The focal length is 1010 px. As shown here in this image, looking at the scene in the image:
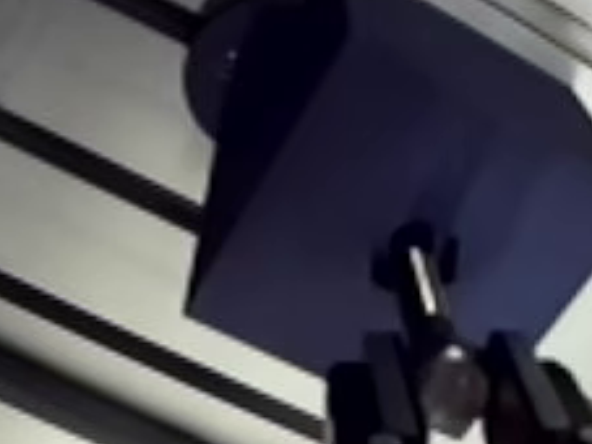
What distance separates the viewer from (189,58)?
0.832 ft

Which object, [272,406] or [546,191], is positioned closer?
[546,191]

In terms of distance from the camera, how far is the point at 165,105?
27.2 centimetres

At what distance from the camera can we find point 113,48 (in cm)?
26.4

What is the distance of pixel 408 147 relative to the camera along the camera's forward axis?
0.201 meters

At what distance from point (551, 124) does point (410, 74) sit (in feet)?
0.135

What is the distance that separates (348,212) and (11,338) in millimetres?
151

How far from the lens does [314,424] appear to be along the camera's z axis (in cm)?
33.0

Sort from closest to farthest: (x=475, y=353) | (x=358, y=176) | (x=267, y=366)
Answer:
(x=475, y=353) → (x=358, y=176) → (x=267, y=366)

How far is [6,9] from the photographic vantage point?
10.18 inches

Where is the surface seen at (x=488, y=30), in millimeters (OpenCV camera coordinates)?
(52, -51, 262)

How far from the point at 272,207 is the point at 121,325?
0.407 feet

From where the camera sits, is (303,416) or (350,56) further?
(303,416)

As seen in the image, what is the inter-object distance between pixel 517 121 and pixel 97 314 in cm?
15.3

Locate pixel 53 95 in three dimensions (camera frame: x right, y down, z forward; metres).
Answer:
(-0.067, -0.035, 0.271)

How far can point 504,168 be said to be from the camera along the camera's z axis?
20.2 cm

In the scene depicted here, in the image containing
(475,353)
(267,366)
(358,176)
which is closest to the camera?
(475,353)

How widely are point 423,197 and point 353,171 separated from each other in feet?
0.052

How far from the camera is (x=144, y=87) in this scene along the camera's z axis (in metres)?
0.270

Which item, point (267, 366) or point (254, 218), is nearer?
point (254, 218)

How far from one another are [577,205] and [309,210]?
0.057 meters

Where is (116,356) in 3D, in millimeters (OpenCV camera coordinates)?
(-57, 42, 312)

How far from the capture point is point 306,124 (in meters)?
0.198
